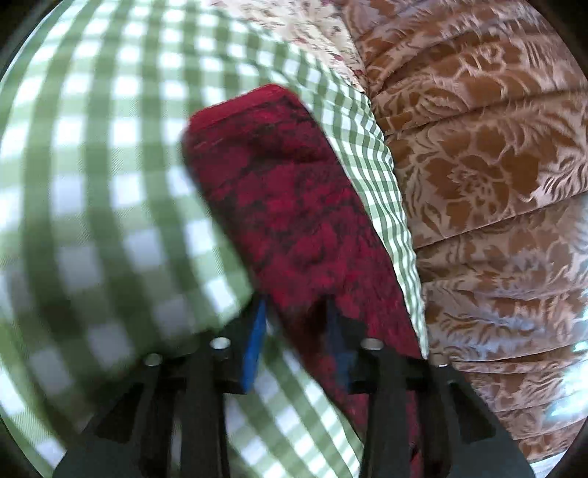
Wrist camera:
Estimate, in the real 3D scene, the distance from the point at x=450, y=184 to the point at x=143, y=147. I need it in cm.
Around 37.7 centimeters.
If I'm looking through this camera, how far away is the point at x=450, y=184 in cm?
Around 28.2 centimeters.
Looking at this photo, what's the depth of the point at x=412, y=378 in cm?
Around 6.2 centimeters.
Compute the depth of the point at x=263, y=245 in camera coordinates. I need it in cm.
Around 11.0 centimeters.
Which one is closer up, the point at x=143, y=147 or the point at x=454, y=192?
The point at x=143, y=147.
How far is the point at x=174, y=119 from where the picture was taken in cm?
Around 9.3 centimeters.
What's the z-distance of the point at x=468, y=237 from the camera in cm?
Around 28.1 centimeters.
